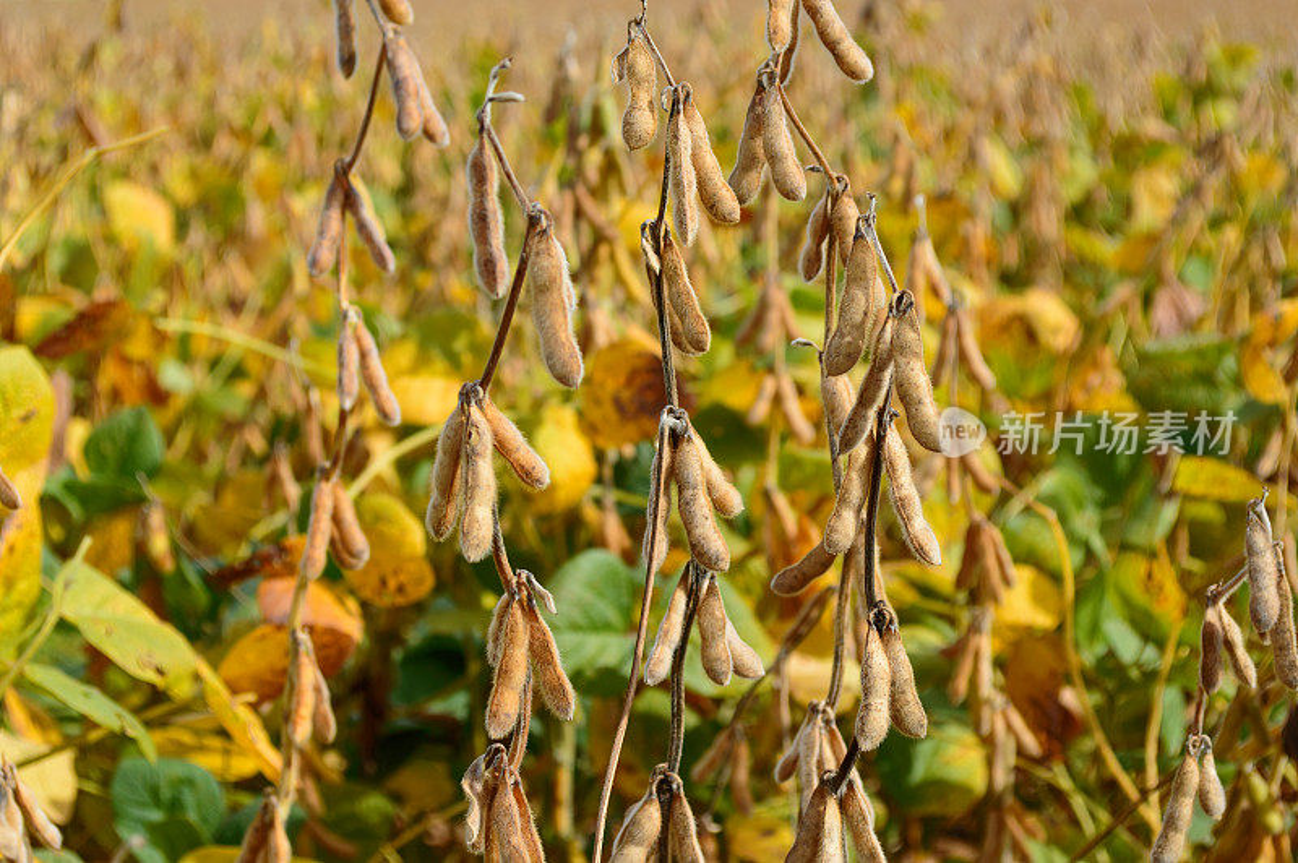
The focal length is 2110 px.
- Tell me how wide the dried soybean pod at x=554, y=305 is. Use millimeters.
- 13 millimeters
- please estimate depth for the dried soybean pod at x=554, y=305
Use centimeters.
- 59.4 centimeters
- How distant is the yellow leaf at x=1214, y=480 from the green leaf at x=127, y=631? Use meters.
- 0.488 meters
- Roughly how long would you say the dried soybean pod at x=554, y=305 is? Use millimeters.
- 48 millimeters
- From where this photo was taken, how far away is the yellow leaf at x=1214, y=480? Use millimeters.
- 962 millimeters
